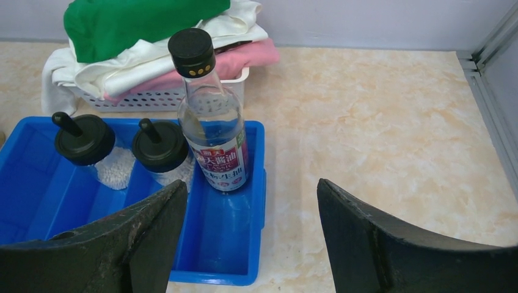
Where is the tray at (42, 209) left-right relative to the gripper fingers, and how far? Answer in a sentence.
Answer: The sideways correction needed to align the end effector with the tray at (42, 209) is 0.320 metres to the left.
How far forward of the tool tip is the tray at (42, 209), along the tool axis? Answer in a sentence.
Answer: Along the gripper's pointing direction, the tray at (42, 209) lies ahead of the fingertips by 0.103 metres.
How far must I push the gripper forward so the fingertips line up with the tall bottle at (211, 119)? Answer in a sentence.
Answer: Along where the gripper points, the separation between its tips and the tall bottle at (211, 119) is 0.095 metres.
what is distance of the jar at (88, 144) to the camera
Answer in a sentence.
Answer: The distance from the camera to the jar at (88, 144) is 0.311 metres.
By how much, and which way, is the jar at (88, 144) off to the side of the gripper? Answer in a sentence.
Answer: To line the gripper up with the jar at (88, 144), it needs to move 0.198 metres to the left.
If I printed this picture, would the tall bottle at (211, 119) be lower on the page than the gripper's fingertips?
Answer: No.
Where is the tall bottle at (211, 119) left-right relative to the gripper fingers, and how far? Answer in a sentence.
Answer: The arm's lateral step to align the jaws with the tall bottle at (211, 119) is 0.040 metres to the left.
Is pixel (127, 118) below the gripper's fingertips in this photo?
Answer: No.
